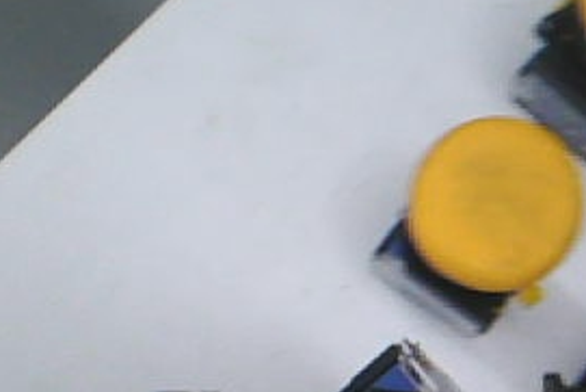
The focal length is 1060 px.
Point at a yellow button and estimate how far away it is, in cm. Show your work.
Position in the image: (496, 200)
Edges: (457, 282), (537, 124)
Apparent size = √((537 - 457)² + (282 - 124)²) = 177 px
True size ≈ 3.8 cm
Distance = focal length × true size / apparent size = 1060 × 3.8 / 177 = 22.8 cm
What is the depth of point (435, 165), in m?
0.23
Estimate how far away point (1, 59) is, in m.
1.10
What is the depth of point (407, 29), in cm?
31.2
